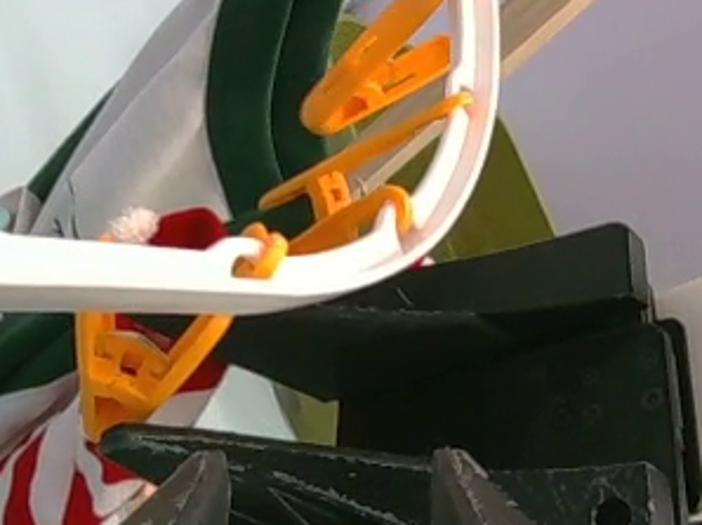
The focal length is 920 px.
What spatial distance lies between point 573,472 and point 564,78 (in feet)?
3.07

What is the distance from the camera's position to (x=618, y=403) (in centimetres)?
22.2

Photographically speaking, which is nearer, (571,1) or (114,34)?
(571,1)

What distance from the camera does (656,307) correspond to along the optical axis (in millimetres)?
238

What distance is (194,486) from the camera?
0.394 feet

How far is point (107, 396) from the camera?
8.81 inches

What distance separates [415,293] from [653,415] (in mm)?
70

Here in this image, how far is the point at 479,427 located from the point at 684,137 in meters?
0.83

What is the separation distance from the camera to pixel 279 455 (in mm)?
216

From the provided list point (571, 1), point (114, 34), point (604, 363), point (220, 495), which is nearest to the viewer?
point (220, 495)

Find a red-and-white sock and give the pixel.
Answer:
(27, 519)

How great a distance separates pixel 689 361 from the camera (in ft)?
0.75

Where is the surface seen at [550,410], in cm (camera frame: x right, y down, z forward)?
(5.0, 3.9, 23.0)

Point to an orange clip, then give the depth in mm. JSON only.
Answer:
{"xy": [137, 363], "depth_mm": 224}

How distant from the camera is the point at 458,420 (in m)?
0.24

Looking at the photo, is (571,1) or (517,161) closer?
(571,1)

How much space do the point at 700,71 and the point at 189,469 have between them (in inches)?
38.07

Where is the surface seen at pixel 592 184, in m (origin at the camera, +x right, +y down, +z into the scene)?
(0.269, -0.083, 1.049)

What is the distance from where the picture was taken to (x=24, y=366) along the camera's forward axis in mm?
377
